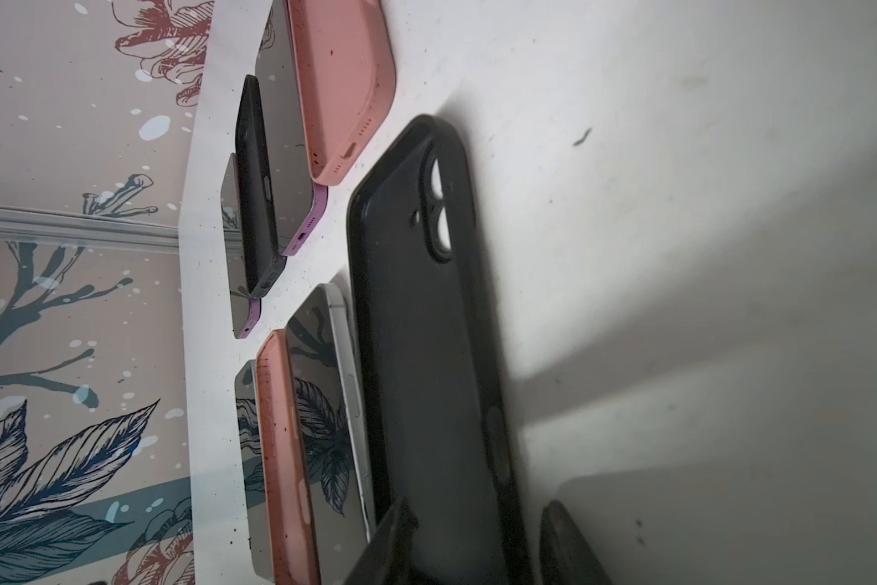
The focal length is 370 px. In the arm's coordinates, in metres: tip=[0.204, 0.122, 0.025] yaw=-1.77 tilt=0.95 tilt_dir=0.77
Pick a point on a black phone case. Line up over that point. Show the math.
Black phone case: pixel (436, 385)
Spot straight below the gripper: (505, 505)
Error right in the image ≈ -0.032 m
Error up in the image ≈ 0.027 m
Image right, in the arm's axes = (cos(yaw), sin(yaw)) = (cos(-1.77), sin(-1.77)) = (-0.198, -0.980)
Image up, in the arm's axes = (-sin(yaw), cos(yaw)) = (0.980, -0.198)
Move = error right × image right + error up × image up = -0.032 × (-0.198, -0.980) + 0.027 × (0.980, -0.198) = (0.033, 0.026) m
New position = tip + move = (0.204, 0.122) + (0.033, 0.026) = (0.237, 0.148) m
Length of the move = √(0.033² + 0.026²) = 0.042 m
Lined up to begin with (within 0.02 m)? 0.042 ≥ 0.02, so no
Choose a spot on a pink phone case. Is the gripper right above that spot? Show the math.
Pink phone case: pixel (284, 471)
Spot straight below the gripper: (505, 505)
Error right in the image ≈ -0.205 m
Error up in the image ≈ -0.051 m (as if seen from straight overhead; perspective puts the point's pixel above the landing spot)
Image right, in the arm's axes = (cos(yaw), sin(yaw)) = (cos(-1.77), sin(-1.77)) = (-0.198, -0.980)
Image up, in the arm's axes = (-sin(yaw), cos(yaw)) = (0.980, -0.198)
Move = error right × image right + error up × image up = -0.205 × (-0.198, -0.980) + (-0.051) × (0.980, -0.198) = (-0.009, 0.211) m
New position = tip + move = (0.204, 0.122) + (-0.009, 0.211) = (0.195, 0.333) m
Length of the move = √((-0.009)² + 0.211²) = 0.211 m
Lined up (within 0.02 m)? 0.211 ≥ 0.02, so no
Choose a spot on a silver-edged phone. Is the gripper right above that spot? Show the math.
Silver-edged phone: pixel (321, 412)
Spot straight below the gripper: (505, 505)
Error right in the image ≈ -0.122 m
Error up in the image ≈ 0.003 m
Image right, in the arm's axes = (cos(yaw), sin(yaw)) = (cos(-1.77), sin(-1.77)) = (-0.198, -0.980)
Image up, in the arm's axes = (-sin(yaw), cos(yaw)) = (0.980, -0.198)
Move = error right × image right + error up × image up = -0.122 × (-0.198, -0.980) + 0.003 × (0.980, -0.198) = (0.027, 0.119) m
New position = tip + move = (0.204, 0.122) + (0.027, 0.119) = (0.231, 0.241) m
Length of the move = √(0.027² + 0.119²) = 0.122 m
Lined up (within 0.02 m)? 0.122 ≥ 0.02, so no
